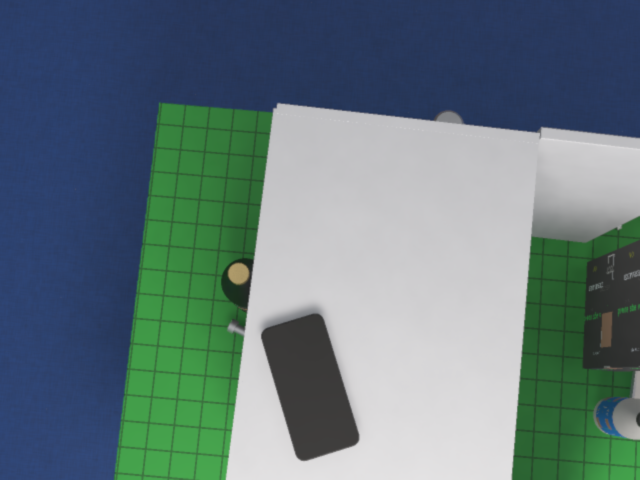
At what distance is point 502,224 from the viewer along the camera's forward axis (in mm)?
998

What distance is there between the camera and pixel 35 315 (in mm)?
2274

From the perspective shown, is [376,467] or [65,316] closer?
[376,467]

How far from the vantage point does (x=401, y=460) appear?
958 millimetres

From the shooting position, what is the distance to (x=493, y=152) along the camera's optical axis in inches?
39.78

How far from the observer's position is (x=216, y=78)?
7.780 ft

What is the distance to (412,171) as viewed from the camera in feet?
3.30

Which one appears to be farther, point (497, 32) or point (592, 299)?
point (497, 32)

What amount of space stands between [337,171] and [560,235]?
0.70 metres

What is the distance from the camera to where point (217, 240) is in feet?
5.30

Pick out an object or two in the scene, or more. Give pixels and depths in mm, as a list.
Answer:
- phone [310,387]: 961 mm

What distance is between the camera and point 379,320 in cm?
98.1

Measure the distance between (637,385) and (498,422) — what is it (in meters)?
0.72

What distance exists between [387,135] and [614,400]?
757 millimetres

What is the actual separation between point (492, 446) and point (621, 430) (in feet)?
1.90

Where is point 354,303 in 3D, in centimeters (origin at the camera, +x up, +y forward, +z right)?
(-7.0, 98.4, 3.8)

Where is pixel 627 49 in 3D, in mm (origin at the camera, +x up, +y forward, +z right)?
(511, 2388, 825)
